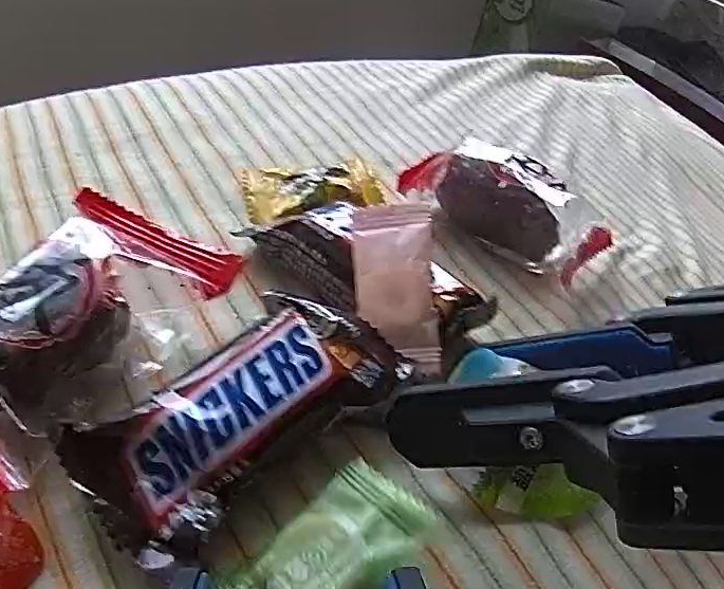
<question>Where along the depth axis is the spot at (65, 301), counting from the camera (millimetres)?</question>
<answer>The camera is 136 mm from the spot at (65, 301).</answer>
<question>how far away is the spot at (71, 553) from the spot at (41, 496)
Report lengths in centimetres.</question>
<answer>Best guess: 1.6 cm.</answer>
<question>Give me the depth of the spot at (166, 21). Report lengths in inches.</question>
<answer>Roughly 26.6 in.</answer>
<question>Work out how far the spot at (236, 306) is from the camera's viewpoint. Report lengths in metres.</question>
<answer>0.185 m or so.</answer>
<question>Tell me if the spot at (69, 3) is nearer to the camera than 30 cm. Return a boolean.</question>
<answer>false</answer>
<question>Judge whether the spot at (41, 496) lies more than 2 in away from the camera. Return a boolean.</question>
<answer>true</answer>
